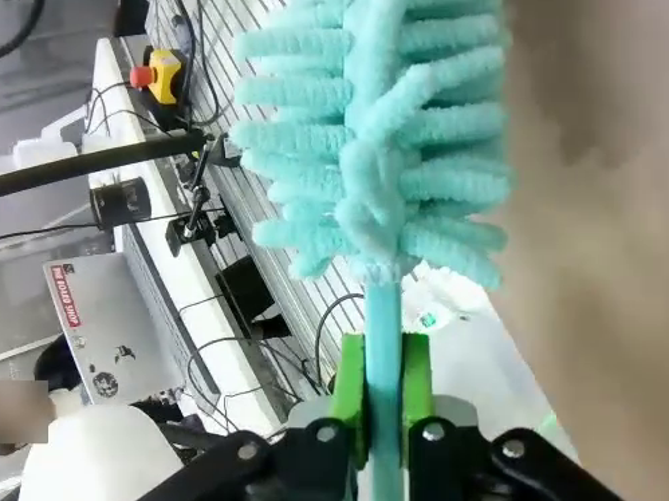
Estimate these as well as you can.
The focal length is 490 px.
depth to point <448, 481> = 84mm
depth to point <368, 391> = 124mm
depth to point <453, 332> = 412mm
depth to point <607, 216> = 185mm
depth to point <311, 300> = 677mm
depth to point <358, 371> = 125mm
